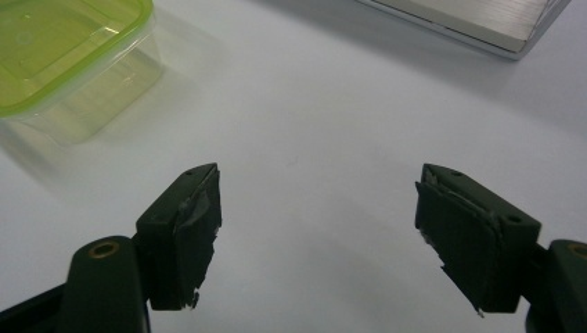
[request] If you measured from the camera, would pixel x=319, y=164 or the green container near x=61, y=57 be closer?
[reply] Pixel x=319, y=164
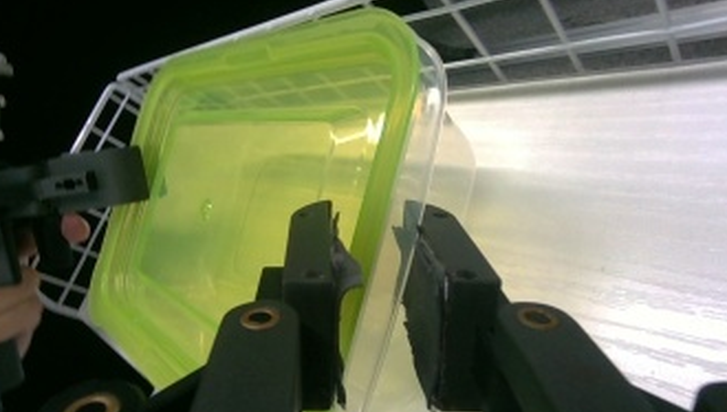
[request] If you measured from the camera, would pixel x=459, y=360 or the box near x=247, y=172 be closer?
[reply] Pixel x=459, y=360
